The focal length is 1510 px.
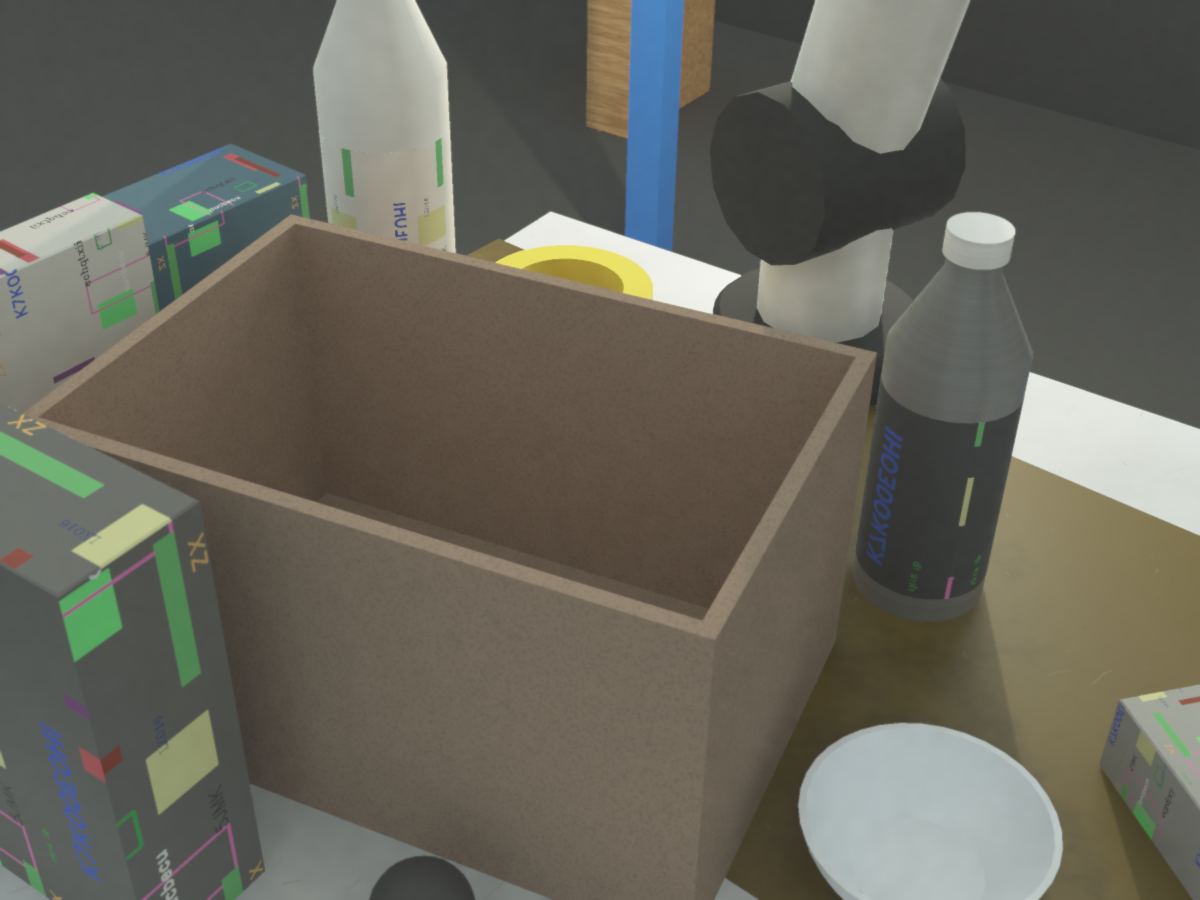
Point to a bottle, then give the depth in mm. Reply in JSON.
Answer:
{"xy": [944, 431], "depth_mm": 701}

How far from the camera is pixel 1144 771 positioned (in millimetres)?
654

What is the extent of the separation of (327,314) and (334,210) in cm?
14.7

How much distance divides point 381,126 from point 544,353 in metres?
0.208

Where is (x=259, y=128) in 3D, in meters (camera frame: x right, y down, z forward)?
(-0.673, -0.636, 2.993)

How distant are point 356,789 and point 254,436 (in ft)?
0.668

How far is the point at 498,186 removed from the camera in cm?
280.1

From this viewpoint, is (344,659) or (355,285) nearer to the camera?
(344,659)

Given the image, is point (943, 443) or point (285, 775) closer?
point (285, 775)

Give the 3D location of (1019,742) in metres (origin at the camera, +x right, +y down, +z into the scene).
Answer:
(0.195, 0.136, 0.703)

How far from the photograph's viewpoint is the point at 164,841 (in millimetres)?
571

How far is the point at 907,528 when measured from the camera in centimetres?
74.0

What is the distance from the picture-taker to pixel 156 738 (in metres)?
0.546

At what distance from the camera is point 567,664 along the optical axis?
0.545 metres

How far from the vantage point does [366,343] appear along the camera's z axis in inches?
30.29

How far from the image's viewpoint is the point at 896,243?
104.06 inches

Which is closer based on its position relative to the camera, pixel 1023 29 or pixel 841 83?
pixel 841 83

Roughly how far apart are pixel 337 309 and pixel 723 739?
1.062 ft
